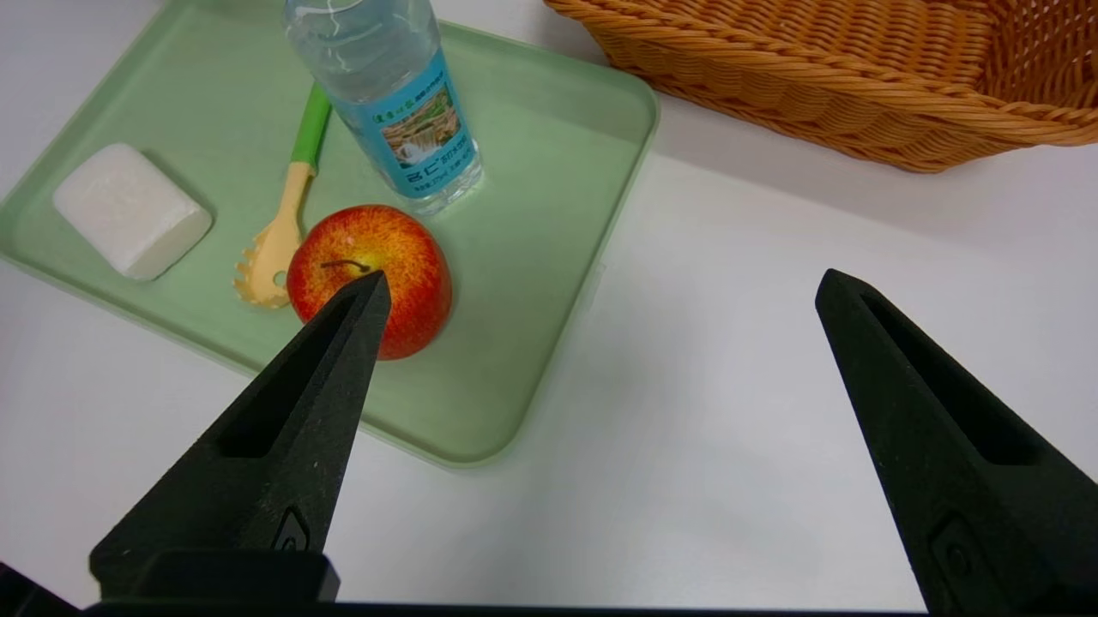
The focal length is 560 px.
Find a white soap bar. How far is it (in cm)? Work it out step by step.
Pixel: (129, 210)
Opposite edges: (83, 163), (179, 259)
Size in pixels = sqrt((179 - 83)^2 + (259 - 163)^2) = 136 px
True size: about 8.6 cm
Distance from the camera = focal length * true size / size in pixels = 560 * 8.6 / 136 = 35.4 cm
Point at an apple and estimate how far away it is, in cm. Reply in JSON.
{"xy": [407, 258], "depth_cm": 26.6}
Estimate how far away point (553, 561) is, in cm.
27.9
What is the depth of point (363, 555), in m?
0.29
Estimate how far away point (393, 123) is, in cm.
26.6
